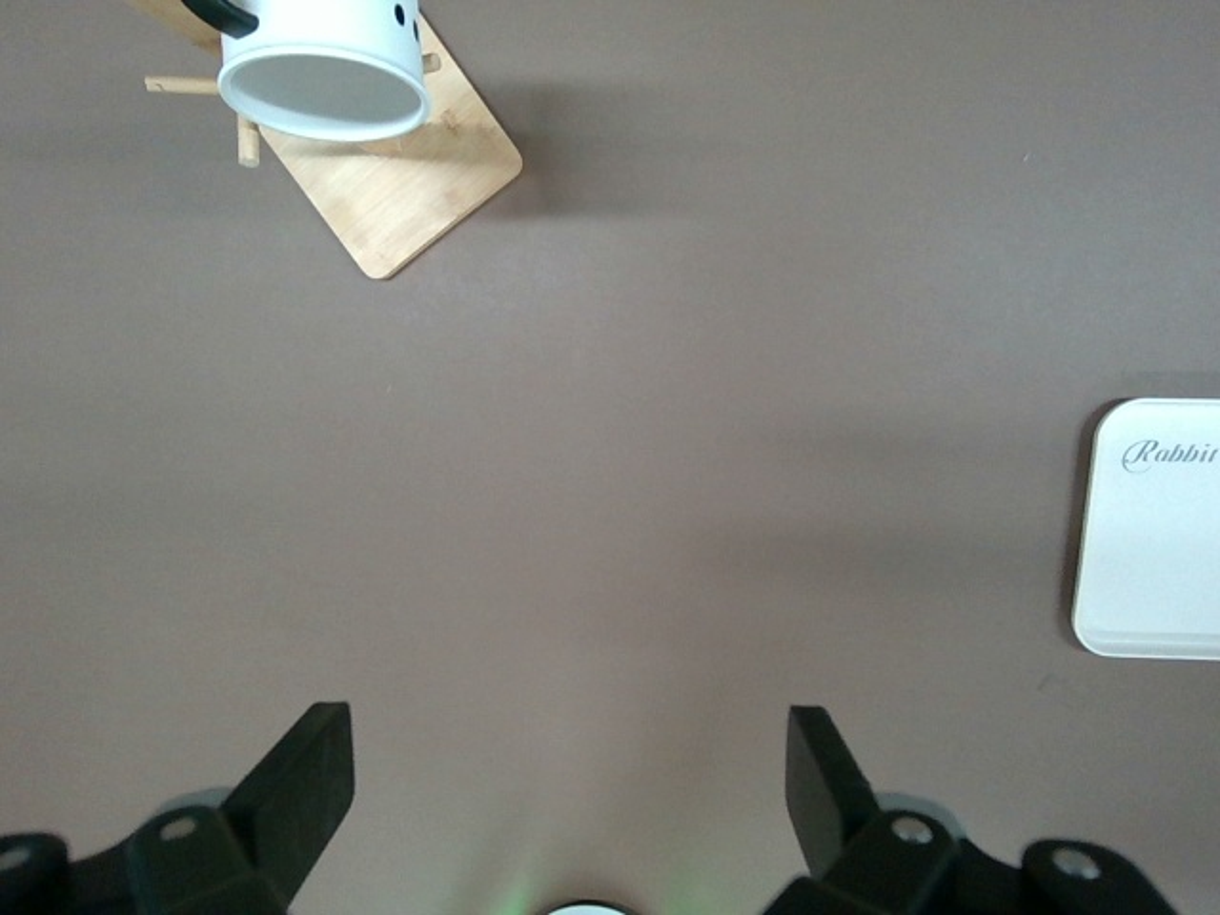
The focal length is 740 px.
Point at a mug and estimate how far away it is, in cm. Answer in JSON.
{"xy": [315, 67], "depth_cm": 34.6}
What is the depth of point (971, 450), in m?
0.61
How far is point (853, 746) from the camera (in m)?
0.66
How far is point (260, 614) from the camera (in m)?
0.68
